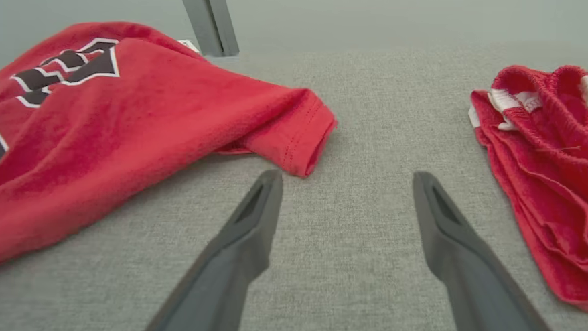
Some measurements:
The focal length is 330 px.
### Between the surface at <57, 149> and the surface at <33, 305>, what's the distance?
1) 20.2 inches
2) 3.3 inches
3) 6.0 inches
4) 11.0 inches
2

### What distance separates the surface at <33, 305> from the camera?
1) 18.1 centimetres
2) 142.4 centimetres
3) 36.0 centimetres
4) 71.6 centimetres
1

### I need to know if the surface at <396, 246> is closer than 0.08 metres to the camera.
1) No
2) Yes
1

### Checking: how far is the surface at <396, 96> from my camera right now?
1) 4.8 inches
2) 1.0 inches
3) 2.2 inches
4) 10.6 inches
4

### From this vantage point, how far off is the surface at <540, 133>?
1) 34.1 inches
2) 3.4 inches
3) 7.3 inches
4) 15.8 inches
3

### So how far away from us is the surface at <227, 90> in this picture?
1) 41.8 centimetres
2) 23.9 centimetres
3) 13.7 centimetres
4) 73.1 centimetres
2

